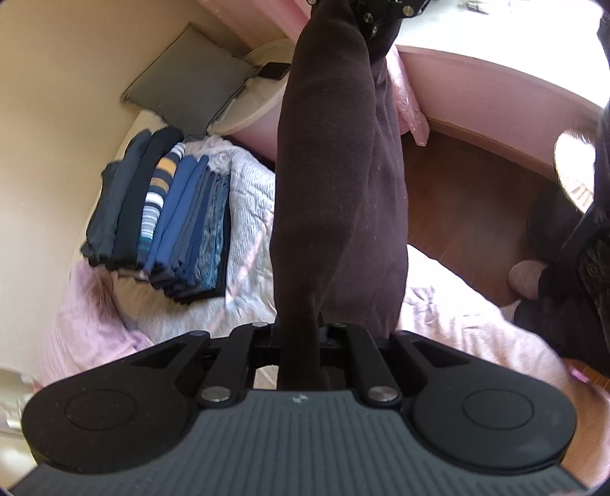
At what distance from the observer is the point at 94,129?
805 millimetres

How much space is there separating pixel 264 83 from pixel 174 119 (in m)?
0.349

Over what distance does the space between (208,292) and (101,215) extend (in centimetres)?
32.5

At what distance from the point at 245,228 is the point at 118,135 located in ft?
2.380

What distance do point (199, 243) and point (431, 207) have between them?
84.7 cm

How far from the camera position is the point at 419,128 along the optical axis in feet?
3.430

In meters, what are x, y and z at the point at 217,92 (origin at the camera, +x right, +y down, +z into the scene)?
(-0.307, -0.597, 0.913)

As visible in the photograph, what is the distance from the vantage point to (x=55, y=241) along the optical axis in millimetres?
838

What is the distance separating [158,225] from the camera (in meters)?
0.571

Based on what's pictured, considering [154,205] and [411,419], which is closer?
[411,419]

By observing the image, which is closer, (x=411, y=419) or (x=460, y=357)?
(x=411, y=419)

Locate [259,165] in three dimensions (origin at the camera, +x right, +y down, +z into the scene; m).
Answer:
(-0.120, -0.258, 0.803)

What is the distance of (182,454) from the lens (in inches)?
1.69

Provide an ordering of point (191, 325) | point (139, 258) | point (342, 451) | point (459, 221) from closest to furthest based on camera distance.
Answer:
point (342, 451) < point (139, 258) < point (191, 325) < point (459, 221)

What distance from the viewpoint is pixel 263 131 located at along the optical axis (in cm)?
89.6

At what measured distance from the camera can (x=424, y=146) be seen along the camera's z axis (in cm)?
111.9

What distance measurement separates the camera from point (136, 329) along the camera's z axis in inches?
32.19

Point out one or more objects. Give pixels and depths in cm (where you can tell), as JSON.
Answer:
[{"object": "dark brown garment", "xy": [336, 172]}, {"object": "grey pillow", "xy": [191, 80], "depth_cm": 85.9}, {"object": "pink bench", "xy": [491, 99], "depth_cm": 73.8}]
